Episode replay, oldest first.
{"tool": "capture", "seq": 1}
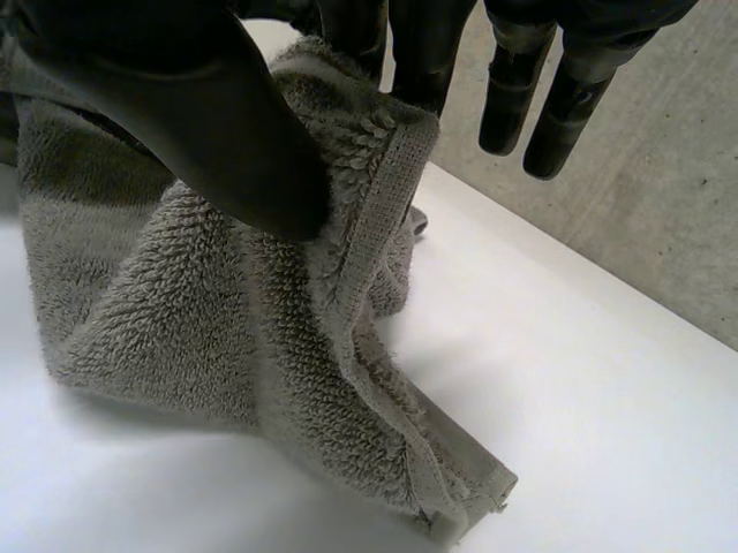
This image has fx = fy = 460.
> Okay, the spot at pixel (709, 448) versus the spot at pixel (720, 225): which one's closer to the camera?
the spot at pixel (709, 448)
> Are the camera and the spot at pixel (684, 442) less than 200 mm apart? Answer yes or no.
no
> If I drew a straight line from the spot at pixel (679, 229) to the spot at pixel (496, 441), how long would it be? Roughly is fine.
454 mm
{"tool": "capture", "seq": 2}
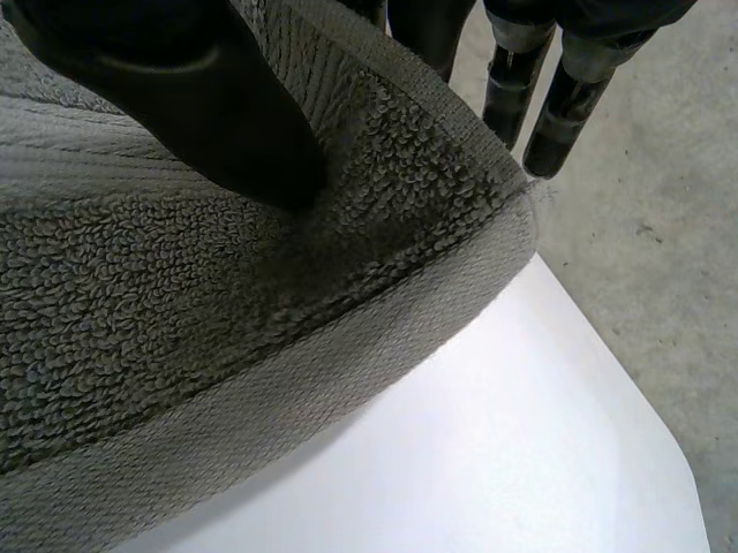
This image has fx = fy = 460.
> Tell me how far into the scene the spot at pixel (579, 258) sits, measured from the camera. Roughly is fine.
524 mm
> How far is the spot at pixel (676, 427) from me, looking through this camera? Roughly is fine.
506 mm
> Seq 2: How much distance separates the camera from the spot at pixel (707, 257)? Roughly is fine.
463 mm
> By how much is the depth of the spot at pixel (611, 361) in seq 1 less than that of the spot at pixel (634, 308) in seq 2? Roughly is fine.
103 mm
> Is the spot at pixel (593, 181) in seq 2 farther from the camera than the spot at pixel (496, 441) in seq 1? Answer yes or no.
yes
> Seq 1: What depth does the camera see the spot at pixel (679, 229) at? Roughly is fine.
565 mm
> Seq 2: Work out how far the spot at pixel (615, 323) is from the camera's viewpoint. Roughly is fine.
518 mm
